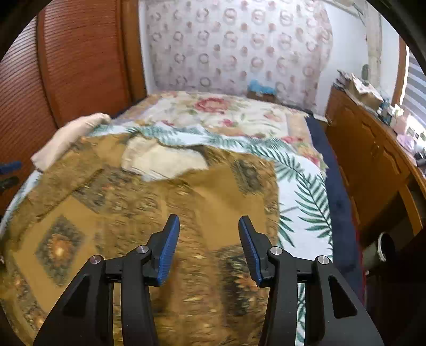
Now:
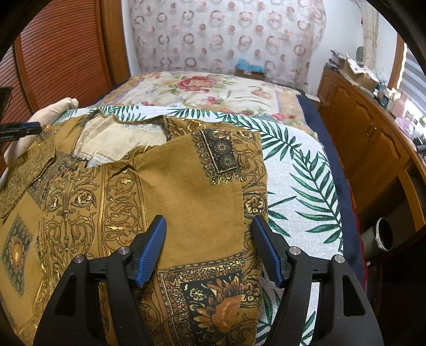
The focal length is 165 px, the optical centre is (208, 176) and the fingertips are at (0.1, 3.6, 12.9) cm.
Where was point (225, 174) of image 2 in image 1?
[252, 190]
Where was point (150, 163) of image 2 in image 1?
[201, 181]
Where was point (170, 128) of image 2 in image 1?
[209, 155]
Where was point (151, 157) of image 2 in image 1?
[201, 177]
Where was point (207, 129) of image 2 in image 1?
[239, 159]
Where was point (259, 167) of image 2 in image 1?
[274, 186]
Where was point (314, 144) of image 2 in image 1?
[314, 169]
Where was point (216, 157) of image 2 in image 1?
[246, 179]
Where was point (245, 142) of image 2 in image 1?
[265, 169]
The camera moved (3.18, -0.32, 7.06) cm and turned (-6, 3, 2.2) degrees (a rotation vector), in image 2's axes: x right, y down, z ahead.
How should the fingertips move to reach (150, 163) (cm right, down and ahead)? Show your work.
Match in image 1: (201, 181)
Lens distortion: small
Corrected for the turn = (201, 181) rotated by (6, -3, -2.2) degrees = (192, 164)
Shift in x = 192 - 150 = 42 px
Pixels from centre = 192 - 208 = -16 px
Depth = (focal length · move right - pixels from centre · move ahead) / shift = (165 · 3.18 - (-16) · 7.06) / 42 = (524.7 - (-112.96)) / 42 = 637.66 / 42 = 15.2 cm
Right of the camera ≈ -5.6 cm
Down from the camera ≈ -1.3 cm
Offset = (right, down, depth) - fingertips = (-5.6, -1.3, 15.2) - (0.1, 3.6, 12.9) = (-5.7, -4.9, 2.3) cm
Between the fingers? no
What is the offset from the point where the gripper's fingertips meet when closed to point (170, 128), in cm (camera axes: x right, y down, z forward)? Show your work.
Match in image 1: (209, 155)
Lens distortion: too large to triangulate
Depth ≈ 18.2 cm
Right of the camera ≈ -4.4 cm
Down from the camera ≈ -5.5 cm
Offset = (right, down, depth) - fingertips = (-4.4, -5.5, 18.2) - (0.1, 3.6, 12.9) = (-4.5, -9.1, 5.3) cm
Between the fingers? no
